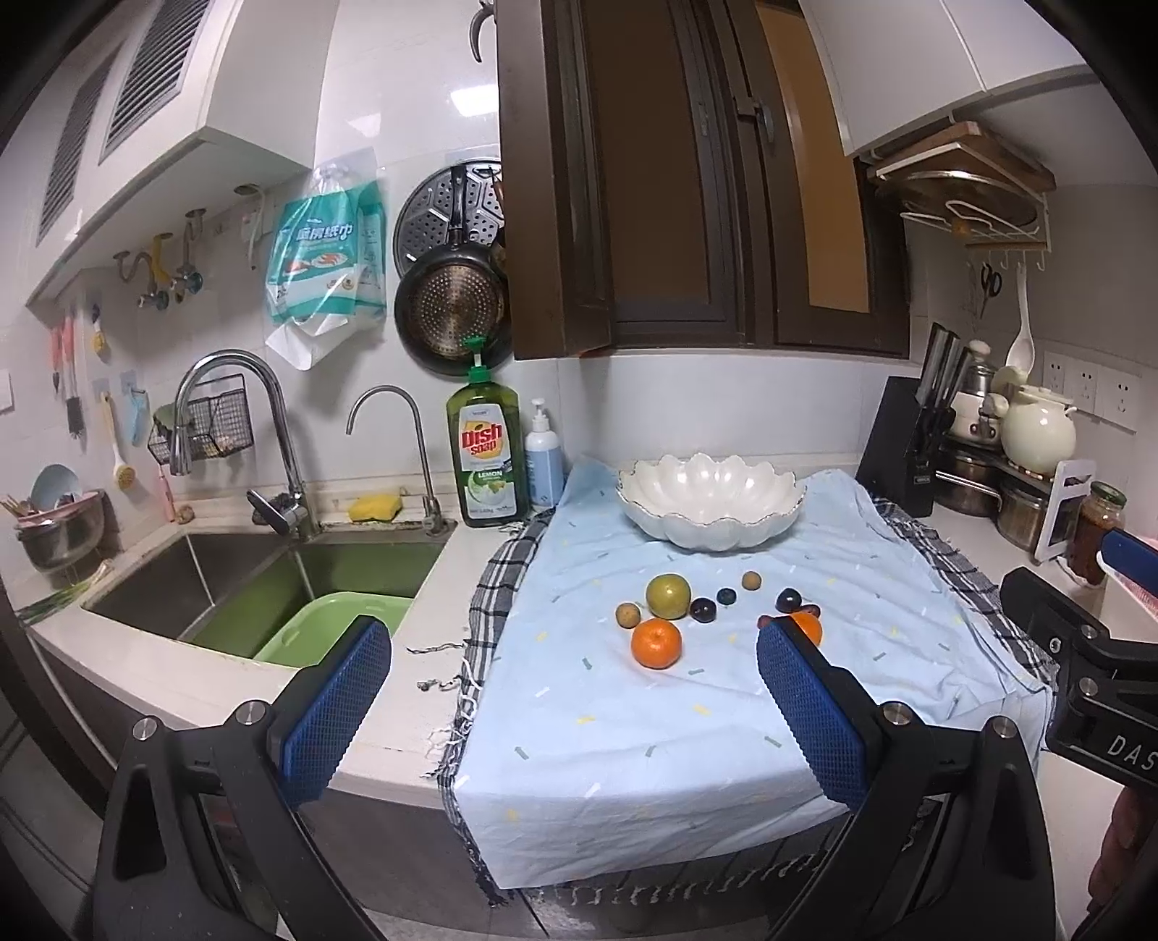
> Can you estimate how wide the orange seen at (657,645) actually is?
Around 4.6 cm across.
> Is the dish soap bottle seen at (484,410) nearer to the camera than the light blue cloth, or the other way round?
That's the light blue cloth.
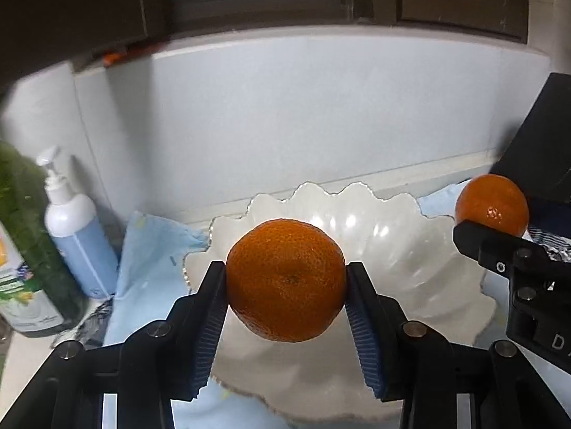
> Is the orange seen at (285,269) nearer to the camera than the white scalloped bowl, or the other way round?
That's the orange.
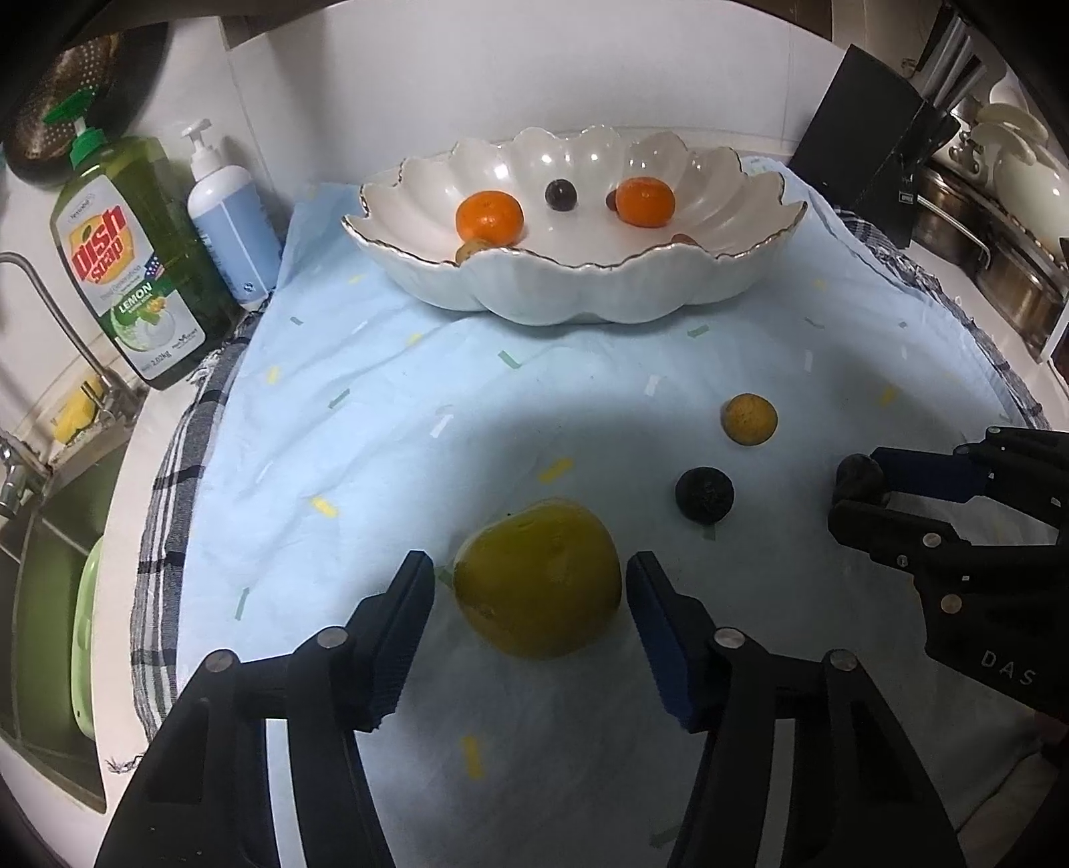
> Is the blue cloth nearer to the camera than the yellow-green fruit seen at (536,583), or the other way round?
That's the yellow-green fruit.
